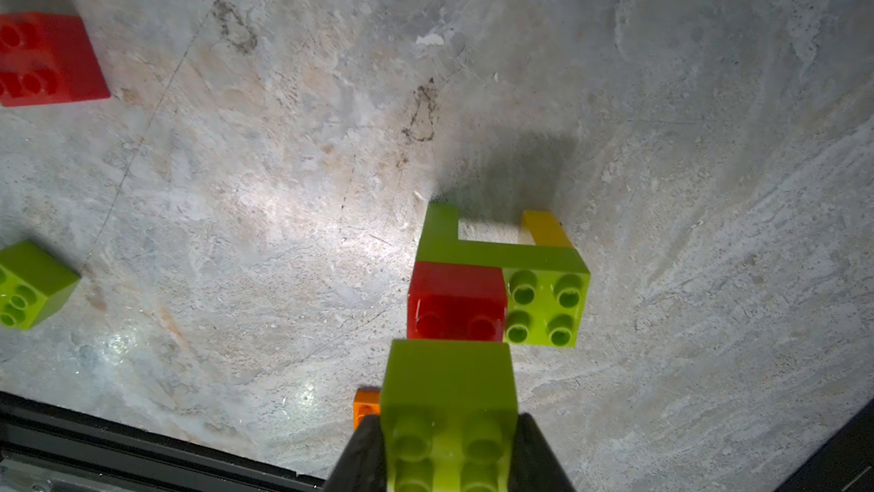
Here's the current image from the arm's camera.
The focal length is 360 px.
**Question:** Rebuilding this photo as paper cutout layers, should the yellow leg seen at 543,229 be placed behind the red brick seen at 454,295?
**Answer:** yes

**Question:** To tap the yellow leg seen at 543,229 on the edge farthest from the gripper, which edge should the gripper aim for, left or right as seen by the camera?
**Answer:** right

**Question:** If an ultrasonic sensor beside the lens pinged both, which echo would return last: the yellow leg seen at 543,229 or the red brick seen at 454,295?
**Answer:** the yellow leg

